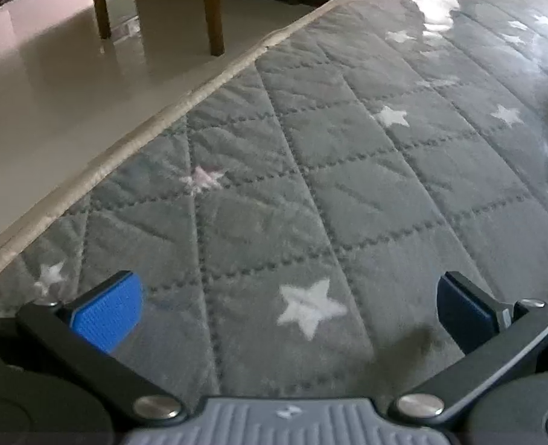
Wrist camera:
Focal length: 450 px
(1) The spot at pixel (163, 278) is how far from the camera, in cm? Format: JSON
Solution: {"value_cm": 16.8}
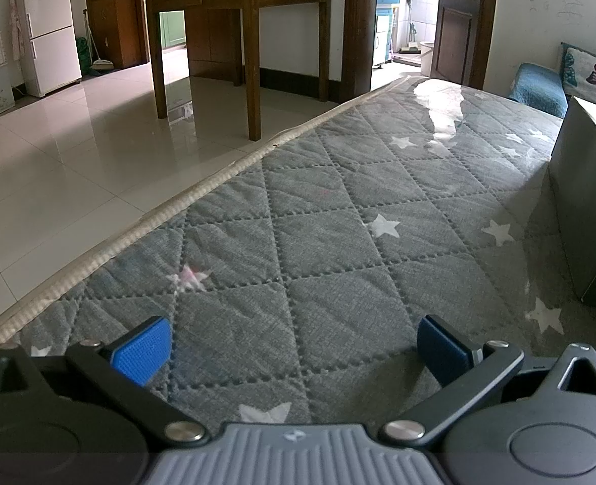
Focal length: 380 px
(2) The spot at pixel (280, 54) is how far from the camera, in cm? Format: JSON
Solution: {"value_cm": 236.8}
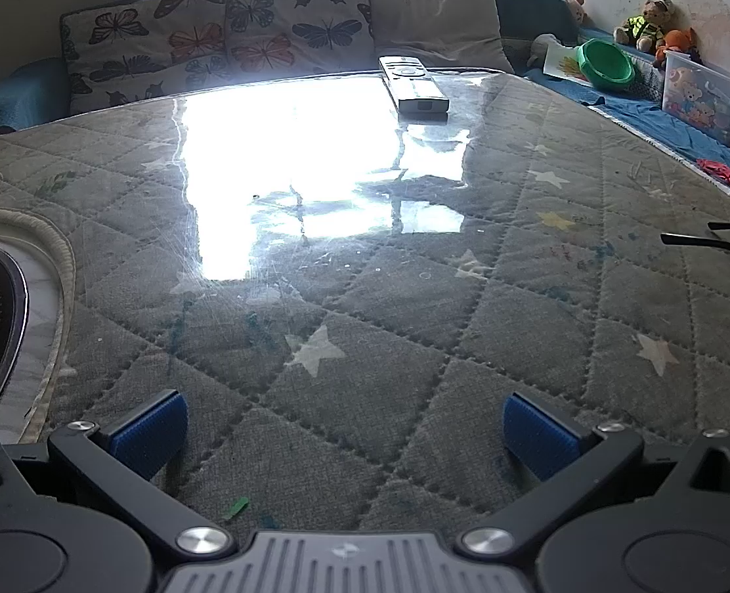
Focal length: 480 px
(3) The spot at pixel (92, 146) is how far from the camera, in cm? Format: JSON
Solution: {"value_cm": 34.2}
